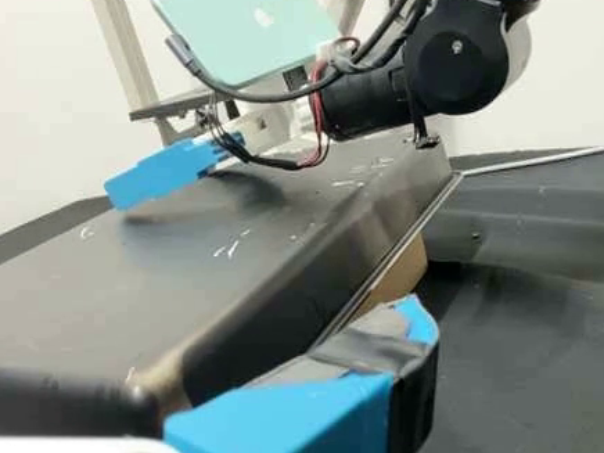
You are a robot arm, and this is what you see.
Which is nearest the camera out of the spot at column 146, row 409 and the spot at column 564, row 450?
Answer:
spot at column 146, row 409
Of the two, the spot at column 14, row 366 and the spot at column 581, row 137, which one is farther back?
Answer:
spot at column 581, row 137
dist the spot at column 14, row 366 to the spot at column 532, row 225, in inches? Just the number.
Answer:
17
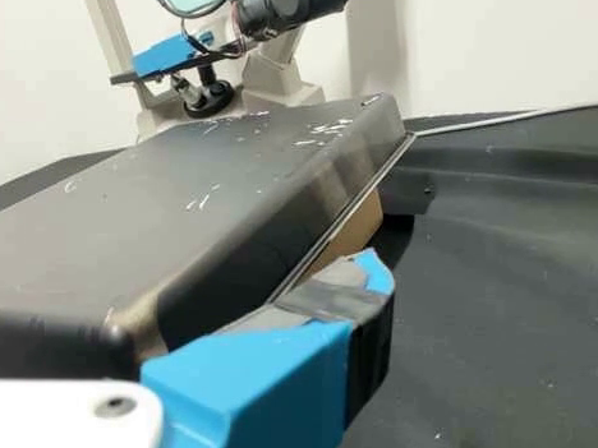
Which is nearest the camera out of the spot at column 426, row 151 and the spot at column 65, row 8?
Answer:
spot at column 426, row 151
Of the two, the spot at column 496, row 410 and the spot at column 122, row 128, which one is farther back?
Answer:
spot at column 122, row 128
dist the spot at column 122, row 128 to the spot at column 575, row 216, in inches? Just the number.
Answer:
35
